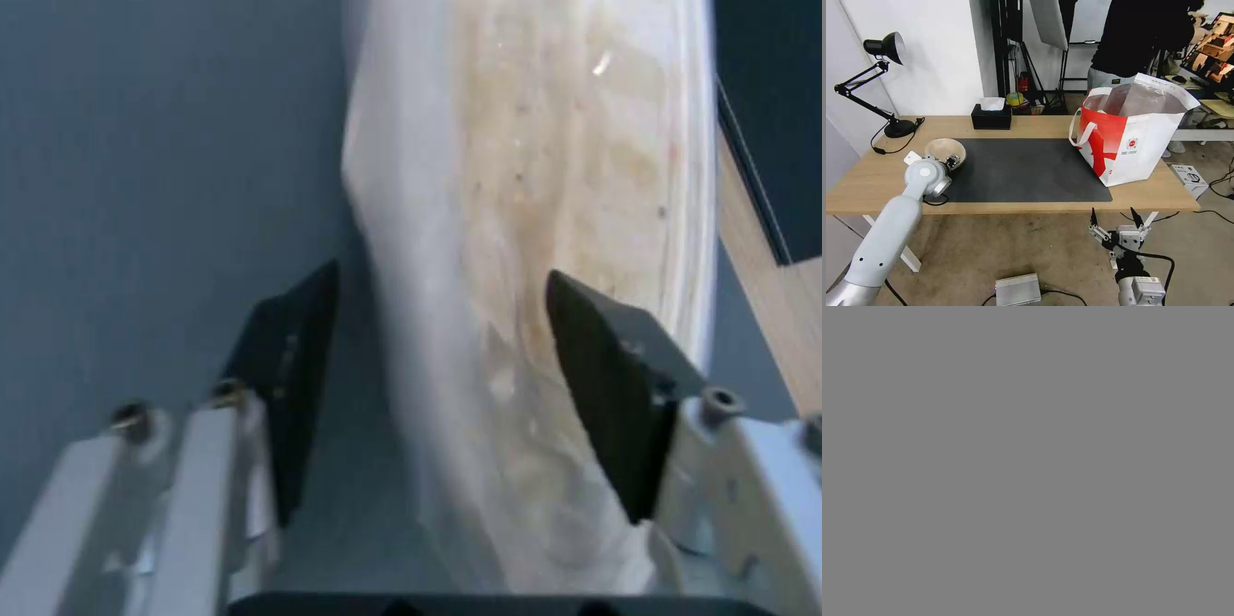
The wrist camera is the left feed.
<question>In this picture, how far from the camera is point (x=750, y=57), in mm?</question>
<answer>about 324 millimetres</answer>
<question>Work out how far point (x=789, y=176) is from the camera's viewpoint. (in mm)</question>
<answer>about 345 millimetres</answer>
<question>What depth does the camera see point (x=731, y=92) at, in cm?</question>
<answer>about 34.0 centimetres</answer>
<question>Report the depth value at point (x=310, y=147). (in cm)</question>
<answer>about 13.8 centimetres</answer>
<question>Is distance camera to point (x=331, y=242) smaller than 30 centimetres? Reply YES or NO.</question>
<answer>YES</answer>
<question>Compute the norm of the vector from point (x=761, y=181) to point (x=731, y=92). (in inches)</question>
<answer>about 2.4 inches</answer>
